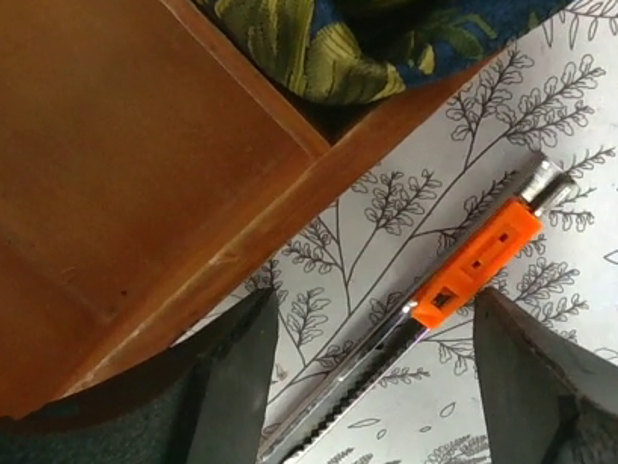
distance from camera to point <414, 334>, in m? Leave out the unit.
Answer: 0.152
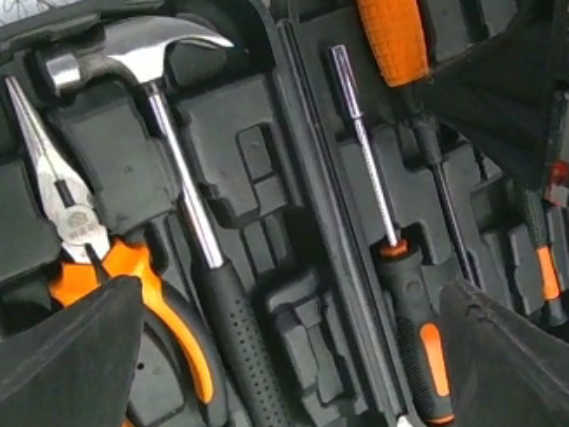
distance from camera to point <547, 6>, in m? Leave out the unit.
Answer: 0.226
